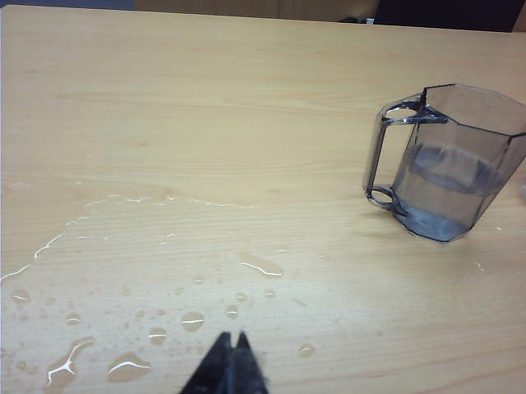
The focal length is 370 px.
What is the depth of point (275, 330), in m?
0.23
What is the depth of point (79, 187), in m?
0.32
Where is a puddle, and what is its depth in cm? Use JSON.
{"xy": [131, 288], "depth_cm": 24.5}
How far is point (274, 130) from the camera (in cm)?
43.2
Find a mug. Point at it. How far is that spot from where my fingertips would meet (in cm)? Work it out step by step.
Where the fingertips would meet: pixel (233, 347), depth ≈ 9.5 cm
Mug: pixel (444, 164), depth ≈ 25.9 cm
Forward = object depth − fingertip depth = 25.9 − 9.5 = 16.4 cm
Right of the fingertips ≈ 13.0 cm
Down from the fingertips ≈ -6.1 cm
Total distance = √(forward² + right² + down²) = √(16.4² + 13.0² + (-6.1)²) = 21.8 cm
